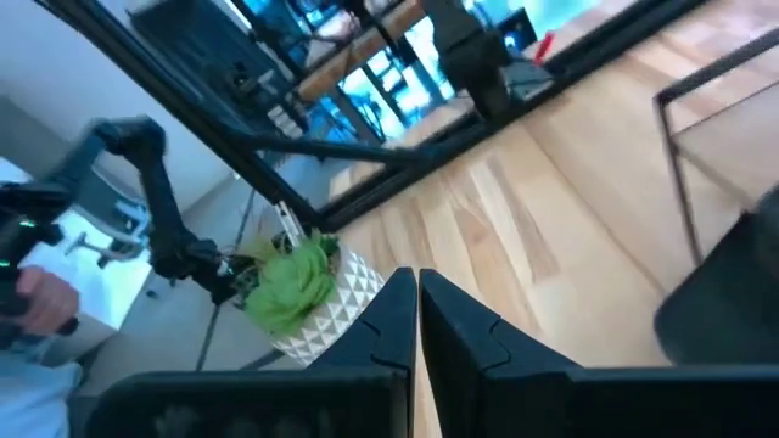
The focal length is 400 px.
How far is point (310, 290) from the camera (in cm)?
37.5
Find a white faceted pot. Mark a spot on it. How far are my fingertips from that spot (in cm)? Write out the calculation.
Where the fingertips would meet: at (425, 286), depth ≈ 10.9 cm
White faceted pot: at (331, 318), depth ≈ 38.0 cm
Forward = object depth - fingertip depth = 38.0 - 10.9 = 27.1 cm
Right of the fingertips ≈ -6.3 cm
Down from the fingertips ≈ 7.6 cm
Straight-line distance = √(forward² + right² + down²) = √(27.1² + (-6.3)² + 7.6²) = 28.8 cm
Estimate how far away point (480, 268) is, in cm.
45.9
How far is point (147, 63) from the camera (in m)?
0.50
